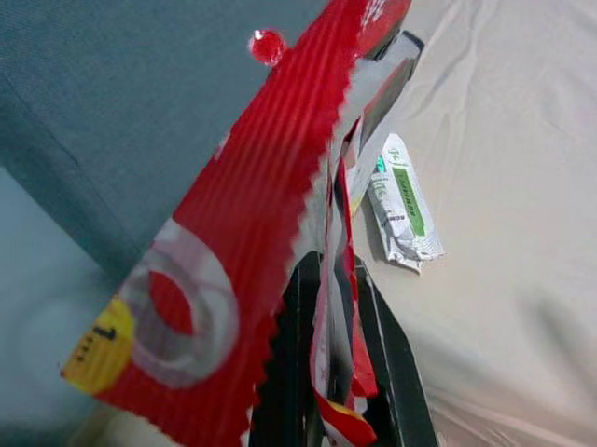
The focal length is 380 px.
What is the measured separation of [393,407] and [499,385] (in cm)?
26.2

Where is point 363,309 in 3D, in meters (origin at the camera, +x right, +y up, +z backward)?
(0.013, -0.018, -0.078)

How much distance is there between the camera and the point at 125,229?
13.35 inches

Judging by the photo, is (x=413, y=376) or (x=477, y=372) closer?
(x=413, y=376)

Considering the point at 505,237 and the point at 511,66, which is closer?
the point at 505,237

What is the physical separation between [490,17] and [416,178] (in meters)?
0.50

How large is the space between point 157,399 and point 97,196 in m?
0.28

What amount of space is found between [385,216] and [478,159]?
13.8 centimetres

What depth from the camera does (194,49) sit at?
0.27m

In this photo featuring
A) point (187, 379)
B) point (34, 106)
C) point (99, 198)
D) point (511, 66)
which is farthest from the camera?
point (511, 66)

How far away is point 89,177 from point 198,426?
0.27 meters

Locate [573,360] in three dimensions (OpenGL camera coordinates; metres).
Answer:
(0.190, -0.097, -0.262)

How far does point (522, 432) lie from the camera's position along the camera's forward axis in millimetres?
276

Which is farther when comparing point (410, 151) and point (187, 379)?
point (410, 151)

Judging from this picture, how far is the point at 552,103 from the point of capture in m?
0.48

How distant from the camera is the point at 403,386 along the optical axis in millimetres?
65

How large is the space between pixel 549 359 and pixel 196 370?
0.900 ft

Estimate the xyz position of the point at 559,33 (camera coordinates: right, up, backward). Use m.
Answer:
(0.429, 0.313, -0.625)

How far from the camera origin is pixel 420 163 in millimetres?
398

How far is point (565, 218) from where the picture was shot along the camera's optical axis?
34.3 cm

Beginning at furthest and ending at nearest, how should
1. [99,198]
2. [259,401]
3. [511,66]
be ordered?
[511,66]
[99,198]
[259,401]

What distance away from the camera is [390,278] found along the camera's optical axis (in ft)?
1.03

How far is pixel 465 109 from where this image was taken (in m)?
0.47
